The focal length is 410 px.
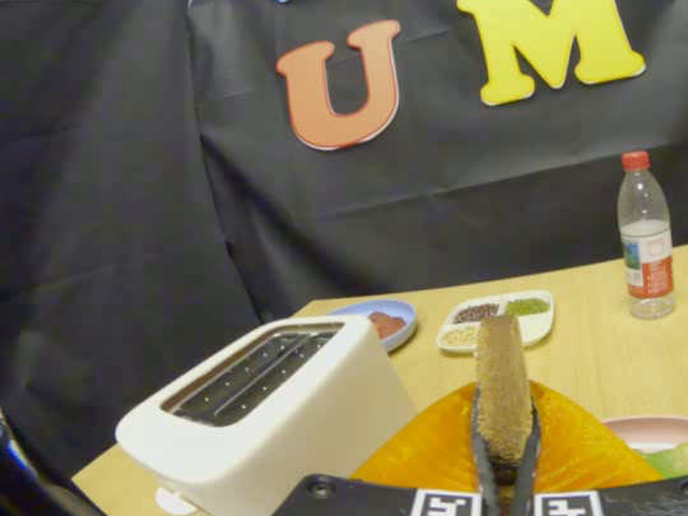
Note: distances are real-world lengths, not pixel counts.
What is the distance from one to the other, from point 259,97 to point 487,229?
26.41 inches

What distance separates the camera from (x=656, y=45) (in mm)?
538

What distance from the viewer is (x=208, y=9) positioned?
3.027ft

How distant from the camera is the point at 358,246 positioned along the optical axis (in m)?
0.94

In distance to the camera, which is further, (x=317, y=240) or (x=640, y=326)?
(x=317, y=240)

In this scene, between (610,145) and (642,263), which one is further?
(610,145)

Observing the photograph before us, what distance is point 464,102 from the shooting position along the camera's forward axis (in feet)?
2.53

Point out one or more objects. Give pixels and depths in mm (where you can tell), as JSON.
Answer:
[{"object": "bread slice", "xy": [502, 396]}, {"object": "bottle", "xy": [646, 237], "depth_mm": 368}, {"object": "toaster", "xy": [268, 415], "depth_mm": 195}]

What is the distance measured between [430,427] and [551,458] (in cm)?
3.9

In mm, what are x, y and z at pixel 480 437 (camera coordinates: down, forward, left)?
(59, 101, -32)

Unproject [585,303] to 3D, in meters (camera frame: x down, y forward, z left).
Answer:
(0.085, 0.510, -0.334)

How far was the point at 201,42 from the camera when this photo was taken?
0.94 meters

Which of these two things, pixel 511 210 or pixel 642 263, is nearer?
pixel 642 263

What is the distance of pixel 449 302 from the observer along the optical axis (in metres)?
0.68

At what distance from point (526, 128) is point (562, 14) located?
1.003 ft

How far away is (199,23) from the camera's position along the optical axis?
0.93 m

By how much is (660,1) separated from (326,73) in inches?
31.14

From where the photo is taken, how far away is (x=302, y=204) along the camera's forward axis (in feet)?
3.18
